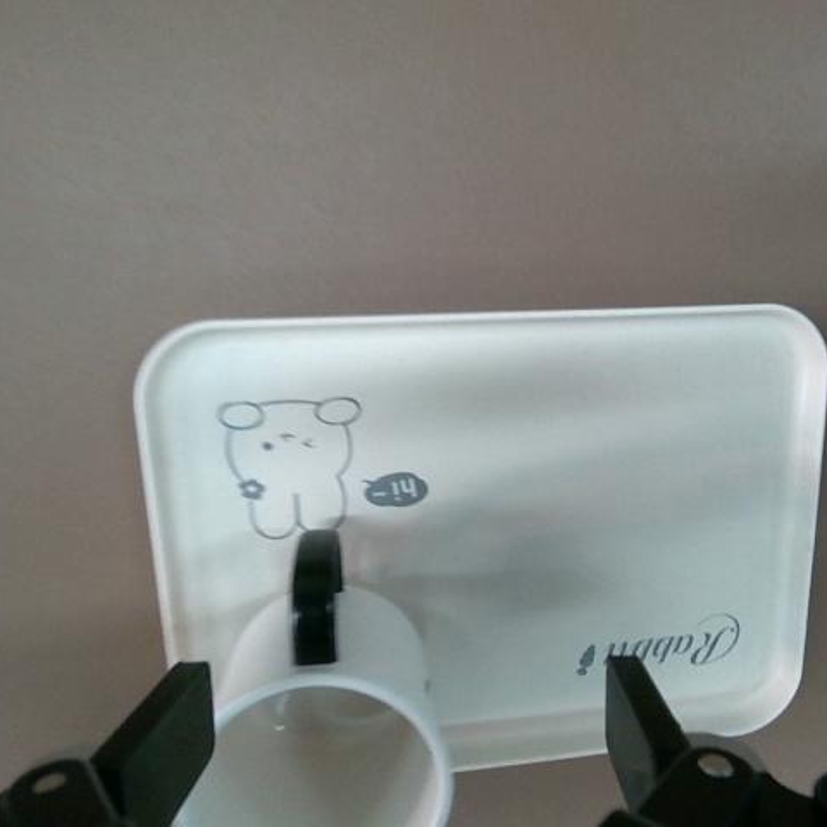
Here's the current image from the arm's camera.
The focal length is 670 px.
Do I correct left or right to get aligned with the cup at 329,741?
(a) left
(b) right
a
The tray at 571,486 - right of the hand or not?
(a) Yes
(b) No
a
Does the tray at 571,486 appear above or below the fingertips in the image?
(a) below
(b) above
b
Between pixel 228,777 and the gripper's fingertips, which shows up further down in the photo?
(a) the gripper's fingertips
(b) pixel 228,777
b
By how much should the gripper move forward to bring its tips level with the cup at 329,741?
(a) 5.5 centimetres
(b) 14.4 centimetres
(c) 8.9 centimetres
b
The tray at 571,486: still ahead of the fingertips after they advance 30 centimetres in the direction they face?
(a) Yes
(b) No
b
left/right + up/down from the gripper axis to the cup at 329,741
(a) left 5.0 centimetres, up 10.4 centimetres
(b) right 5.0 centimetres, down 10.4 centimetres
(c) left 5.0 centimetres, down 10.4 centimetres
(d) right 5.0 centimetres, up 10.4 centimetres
c
